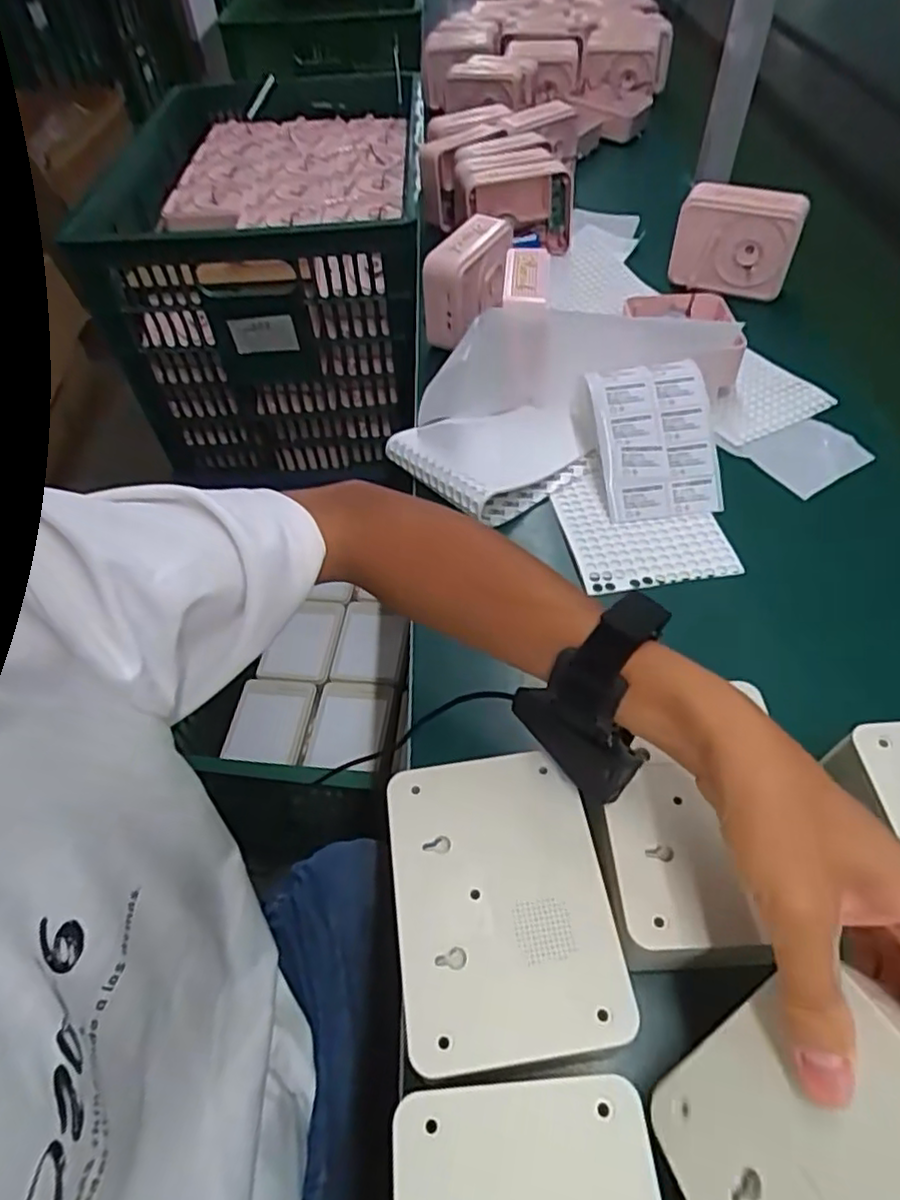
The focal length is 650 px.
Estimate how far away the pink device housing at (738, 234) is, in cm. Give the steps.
Edge pixels: (675, 227), (796, 248)
Real size ≈ 13.9 cm
Size in pixels = √((796 − 675)² + (248 − 227)²) = 123 px
Depth = focal length × real size ÷ size in pixels = 650 × 13.9 ÷ 123 = 73.5 cm
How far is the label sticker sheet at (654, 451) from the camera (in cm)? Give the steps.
Edge pixels: (644, 366), (666, 518)
Real size ≈ 13.0 cm
Size in pixels = √((666 − 644)² + (518 − 366)²) = 154 px
Depth = focal length × real size ÷ size in pixels = 650 × 13.0 ÷ 154 = 54.9 cm
